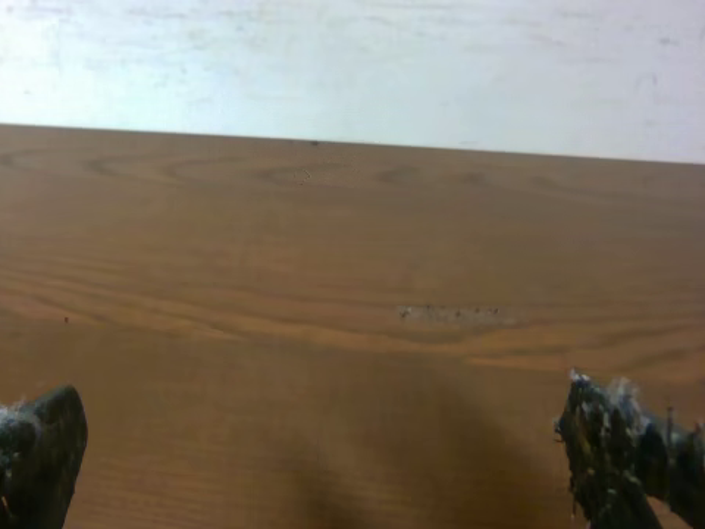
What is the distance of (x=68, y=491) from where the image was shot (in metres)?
0.085

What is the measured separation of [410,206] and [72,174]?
1.185 feet

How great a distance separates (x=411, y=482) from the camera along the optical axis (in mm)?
242

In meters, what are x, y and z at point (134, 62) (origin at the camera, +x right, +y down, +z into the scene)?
(-0.257, -0.239, 0.540)

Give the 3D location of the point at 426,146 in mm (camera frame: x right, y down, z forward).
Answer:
(89, -143, 584)

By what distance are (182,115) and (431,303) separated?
0.405 meters

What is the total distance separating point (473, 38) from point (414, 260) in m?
0.279

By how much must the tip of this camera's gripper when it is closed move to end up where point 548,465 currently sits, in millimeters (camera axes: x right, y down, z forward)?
(110, 70, 161)

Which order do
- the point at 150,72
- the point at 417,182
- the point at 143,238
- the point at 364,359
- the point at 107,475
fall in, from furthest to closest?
the point at 150,72
the point at 417,182
the point at 143,238
the point at 364,359
the point at 107,475

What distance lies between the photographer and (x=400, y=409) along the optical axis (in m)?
0.277

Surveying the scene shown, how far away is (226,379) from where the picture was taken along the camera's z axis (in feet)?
0.937

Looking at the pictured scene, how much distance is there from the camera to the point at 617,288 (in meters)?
0.381

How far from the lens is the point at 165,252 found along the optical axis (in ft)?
1.269

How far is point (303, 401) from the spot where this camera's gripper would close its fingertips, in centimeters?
18.9

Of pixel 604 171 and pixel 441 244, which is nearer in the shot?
pixel 441 244

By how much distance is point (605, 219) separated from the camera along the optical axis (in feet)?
1.530

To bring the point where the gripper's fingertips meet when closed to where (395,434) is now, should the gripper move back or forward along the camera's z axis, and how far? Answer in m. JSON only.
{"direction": "forward", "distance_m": 0.170}

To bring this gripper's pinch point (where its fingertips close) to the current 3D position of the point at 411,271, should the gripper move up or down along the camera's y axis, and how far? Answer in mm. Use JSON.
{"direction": "up", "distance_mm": 29}

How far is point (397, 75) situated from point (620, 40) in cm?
23.2

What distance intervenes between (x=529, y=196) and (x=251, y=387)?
35.2 cm

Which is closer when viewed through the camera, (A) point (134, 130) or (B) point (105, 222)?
(B) point (105, 222)

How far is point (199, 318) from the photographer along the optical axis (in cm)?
32.7

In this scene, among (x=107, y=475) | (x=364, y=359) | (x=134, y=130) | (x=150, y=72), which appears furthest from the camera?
(x=134, y=130)

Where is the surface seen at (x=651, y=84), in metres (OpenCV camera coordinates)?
(0.324, -0.196, 0.542)

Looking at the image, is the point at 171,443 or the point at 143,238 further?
the point at 143,238

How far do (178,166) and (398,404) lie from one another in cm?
37.3

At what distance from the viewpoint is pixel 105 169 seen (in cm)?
50.0
